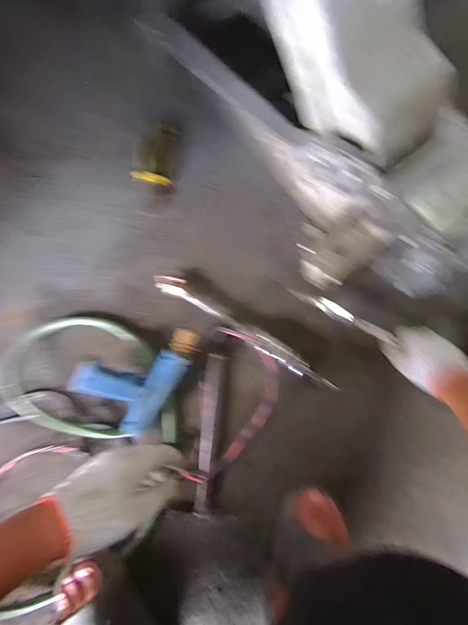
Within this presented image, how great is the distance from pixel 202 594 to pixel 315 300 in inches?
22.32

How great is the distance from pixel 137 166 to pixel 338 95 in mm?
385

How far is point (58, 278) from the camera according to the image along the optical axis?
595 millimetres

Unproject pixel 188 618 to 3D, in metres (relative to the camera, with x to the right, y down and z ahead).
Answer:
(-0.080, 0.542, 0.518)

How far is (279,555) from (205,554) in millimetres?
135

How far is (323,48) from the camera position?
400 millimetres

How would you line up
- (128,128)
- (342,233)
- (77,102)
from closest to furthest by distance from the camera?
(342,233)
(77,102)
(128,128)

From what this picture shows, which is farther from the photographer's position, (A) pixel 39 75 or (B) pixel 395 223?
(A) pixel 39 75

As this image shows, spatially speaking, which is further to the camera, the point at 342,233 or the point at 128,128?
the point at 128,128

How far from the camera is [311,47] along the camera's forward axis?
40.6 cm

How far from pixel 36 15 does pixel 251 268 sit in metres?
0.587

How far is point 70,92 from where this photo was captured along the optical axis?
58.1 cm

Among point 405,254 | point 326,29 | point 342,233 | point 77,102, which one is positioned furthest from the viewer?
point 77,102

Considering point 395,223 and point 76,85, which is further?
point 76,85

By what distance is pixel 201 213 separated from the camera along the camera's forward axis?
59.4 cm

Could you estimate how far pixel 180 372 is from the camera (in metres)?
0.518

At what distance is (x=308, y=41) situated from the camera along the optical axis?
404 mm

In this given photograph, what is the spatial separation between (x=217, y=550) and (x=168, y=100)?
0.954m

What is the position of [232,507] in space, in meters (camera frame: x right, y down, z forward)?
(-0.003, 0.359, 0.536)

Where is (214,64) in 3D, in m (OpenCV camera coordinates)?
(-0.038, -0.476, 0.560)

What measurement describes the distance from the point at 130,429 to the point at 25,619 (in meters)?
0.378

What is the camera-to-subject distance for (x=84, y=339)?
1.912ft

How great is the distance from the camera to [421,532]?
0.535m
